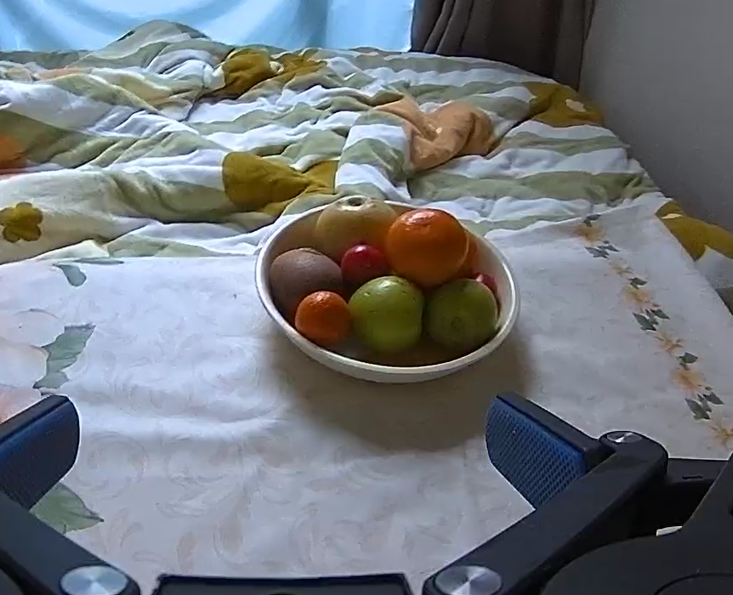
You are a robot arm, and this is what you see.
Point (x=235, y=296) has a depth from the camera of 19.3 in.
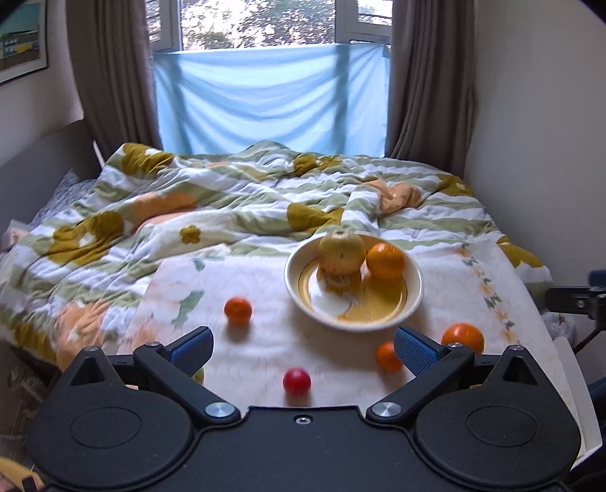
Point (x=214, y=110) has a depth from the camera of 53.8 in.
